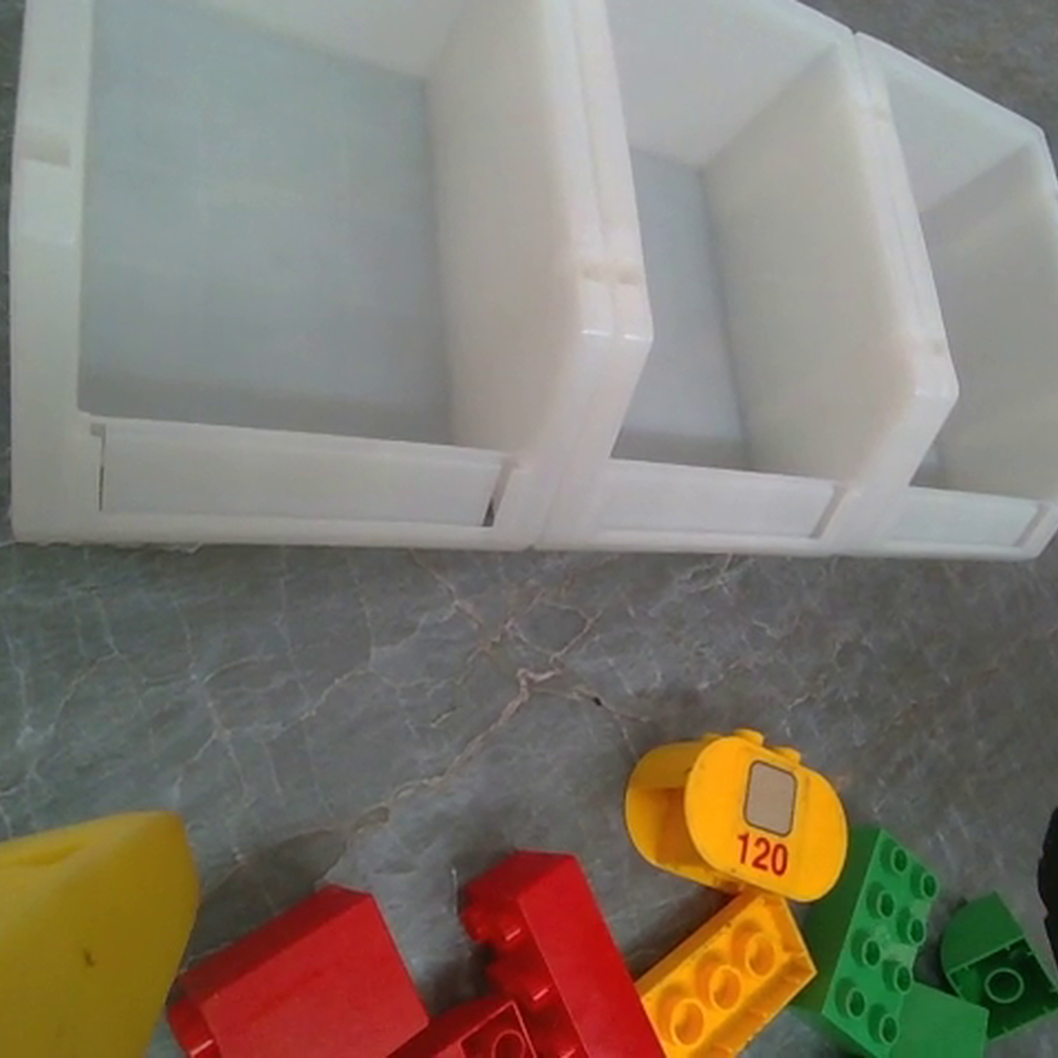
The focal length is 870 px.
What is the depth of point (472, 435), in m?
0.255
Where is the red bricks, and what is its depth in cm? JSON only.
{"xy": [545, 959], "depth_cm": 20.7}
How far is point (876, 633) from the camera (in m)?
0.346
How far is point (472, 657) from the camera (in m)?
0.251
